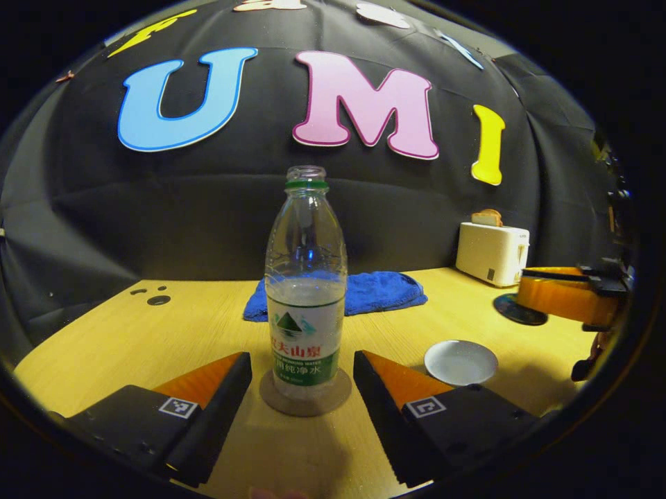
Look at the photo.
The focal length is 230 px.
foreground pick, the spot at (397, 319) vs the spot at (347, 405): The spot at (347, 405)
foreground pick, the spot at (282, 274) vs the spot at (219, 356): The spot at (282, 274)
foreground pick, the spot at (368, 139) vs the spot at (159, 357): The spot at (159, 357)
the spot at (145, 254) ↔ the spot at (282, 274) distance: 18 inches
range to the spot at (145, 254): 15 inches
the spot at (159, 357) to the spot at (368, 139) straight line: 22 inches
